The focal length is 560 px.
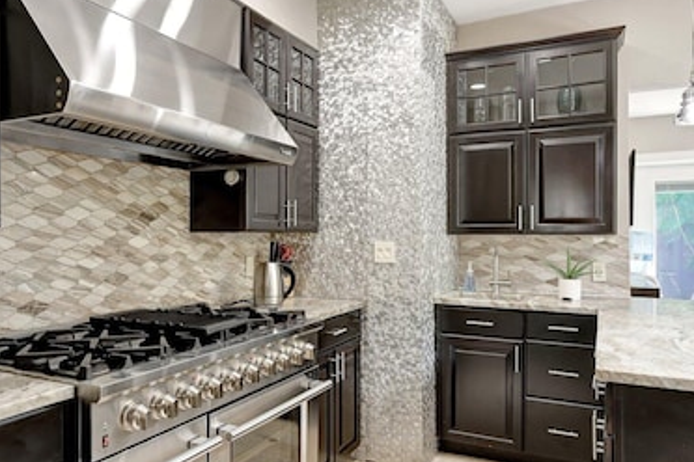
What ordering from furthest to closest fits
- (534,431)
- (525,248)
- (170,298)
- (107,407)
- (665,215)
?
1. (665,215)
2. (525,248)
3. (534,431)
4. (170,298)
5. (107,407)

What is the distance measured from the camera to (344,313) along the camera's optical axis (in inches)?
123

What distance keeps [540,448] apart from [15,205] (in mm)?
3016

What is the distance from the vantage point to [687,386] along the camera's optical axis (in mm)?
1586

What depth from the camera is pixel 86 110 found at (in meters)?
1.54

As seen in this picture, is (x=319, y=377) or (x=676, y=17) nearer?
(x=319, y=377)

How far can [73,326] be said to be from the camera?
2.12 m

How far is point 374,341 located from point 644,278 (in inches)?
104

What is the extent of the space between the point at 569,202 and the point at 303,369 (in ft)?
6.83

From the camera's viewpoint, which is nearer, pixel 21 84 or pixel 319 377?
pixel 21 84

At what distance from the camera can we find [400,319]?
334 cm

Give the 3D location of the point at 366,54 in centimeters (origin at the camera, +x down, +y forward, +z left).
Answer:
(-107, 344, -11)

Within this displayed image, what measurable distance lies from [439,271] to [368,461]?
1.25m

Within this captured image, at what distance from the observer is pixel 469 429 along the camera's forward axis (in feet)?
11.5

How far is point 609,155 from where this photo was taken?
355cm

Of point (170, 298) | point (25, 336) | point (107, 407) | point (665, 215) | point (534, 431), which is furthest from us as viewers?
point (665, 215)

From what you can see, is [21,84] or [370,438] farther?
[370,438]

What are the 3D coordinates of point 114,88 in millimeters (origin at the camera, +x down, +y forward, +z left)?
(-432, 1644, 706)

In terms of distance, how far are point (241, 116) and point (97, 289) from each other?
960 mm

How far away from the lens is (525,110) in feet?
12.2

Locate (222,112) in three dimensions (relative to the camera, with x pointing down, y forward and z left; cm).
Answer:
(-46, 216, 49)

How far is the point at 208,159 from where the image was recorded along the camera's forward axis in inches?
102

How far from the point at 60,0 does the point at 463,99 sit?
2729 millimetres
